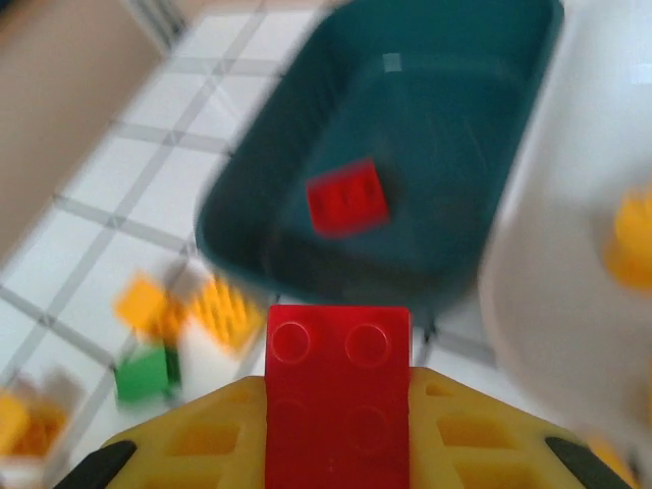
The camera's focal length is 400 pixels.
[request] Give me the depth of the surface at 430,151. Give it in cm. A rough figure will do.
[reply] 28 cm.
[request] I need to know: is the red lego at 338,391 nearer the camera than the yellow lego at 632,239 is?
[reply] Yes.
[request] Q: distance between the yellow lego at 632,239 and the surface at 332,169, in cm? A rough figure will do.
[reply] 19 cm.
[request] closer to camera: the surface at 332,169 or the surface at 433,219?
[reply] The surface at 433,219.
